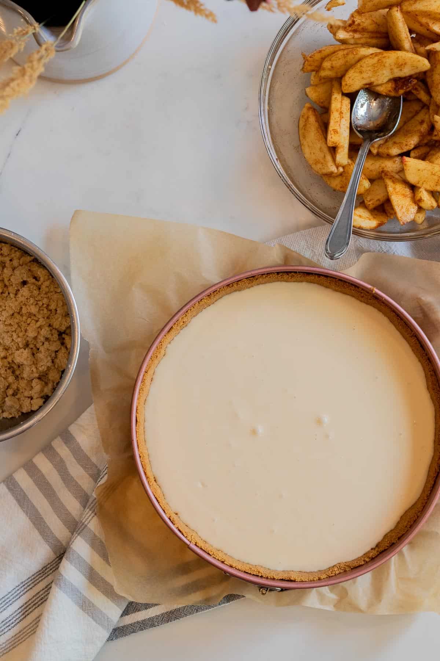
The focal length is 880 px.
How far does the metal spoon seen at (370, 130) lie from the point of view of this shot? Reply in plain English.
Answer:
The metal spoon seen at (370, 130) is at a depth of 684 mm.
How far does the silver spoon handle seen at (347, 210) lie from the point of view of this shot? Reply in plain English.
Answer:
The silver spoon handle seen at (347, 210) appears at a camera distance of 670 mm.
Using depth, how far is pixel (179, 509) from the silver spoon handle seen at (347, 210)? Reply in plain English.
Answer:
Going straight from pixel (179, 509) to the silver spoon handle seen at (347, 210) covers 262 mm.
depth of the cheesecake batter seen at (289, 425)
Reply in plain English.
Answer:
The cheesecake batter seen at (289, 425) is at a depth of 672 mm.
